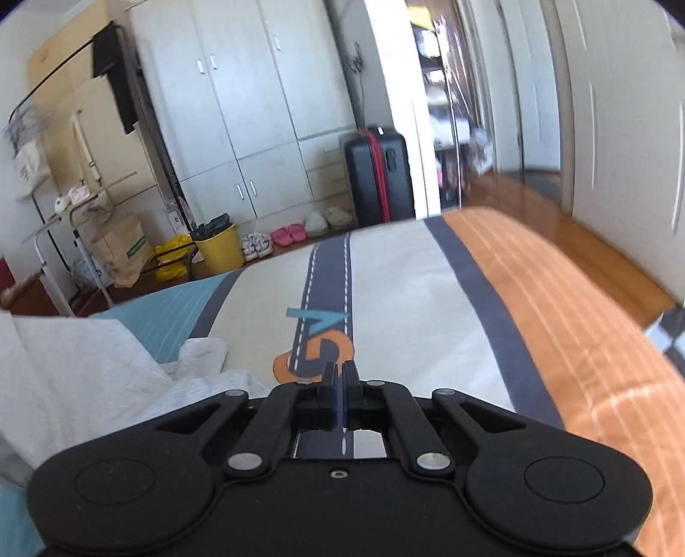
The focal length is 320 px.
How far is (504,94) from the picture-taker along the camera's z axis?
5.879 ft

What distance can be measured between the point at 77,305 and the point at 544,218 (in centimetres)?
269.3

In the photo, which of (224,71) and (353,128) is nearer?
(224,71)

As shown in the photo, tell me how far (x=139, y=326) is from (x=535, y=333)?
574 mm

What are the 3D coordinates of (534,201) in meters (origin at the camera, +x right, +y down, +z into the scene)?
(1.150, -0.572, 1.551)

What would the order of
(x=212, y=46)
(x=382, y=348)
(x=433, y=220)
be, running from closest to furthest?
(x=382, y=348), (x=433, y=220), (x=212, y=46)

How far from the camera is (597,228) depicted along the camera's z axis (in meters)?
1.11

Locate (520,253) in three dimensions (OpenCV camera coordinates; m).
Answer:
(0.238, -0.059, 0.366)

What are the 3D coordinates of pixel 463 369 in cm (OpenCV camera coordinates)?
(10.4, 5.9, 24.6)

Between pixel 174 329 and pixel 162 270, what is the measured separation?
58.43 inches

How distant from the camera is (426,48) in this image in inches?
41.21

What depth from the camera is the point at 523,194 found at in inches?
65.48

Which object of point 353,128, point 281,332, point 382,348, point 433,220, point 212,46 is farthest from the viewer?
point 353,128

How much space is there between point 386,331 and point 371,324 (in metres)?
0.02

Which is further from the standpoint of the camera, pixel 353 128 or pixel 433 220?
pixel 353 128

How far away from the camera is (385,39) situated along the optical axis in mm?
886

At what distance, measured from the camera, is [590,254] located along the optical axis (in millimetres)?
1031

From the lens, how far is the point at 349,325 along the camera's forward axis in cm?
33.3

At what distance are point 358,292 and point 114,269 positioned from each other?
1.57 metres

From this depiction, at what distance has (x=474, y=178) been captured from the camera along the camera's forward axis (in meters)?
2.04

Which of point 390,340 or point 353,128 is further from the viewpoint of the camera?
point 353,128

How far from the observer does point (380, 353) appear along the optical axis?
28.7 centimetres

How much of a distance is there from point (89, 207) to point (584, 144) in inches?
108.18
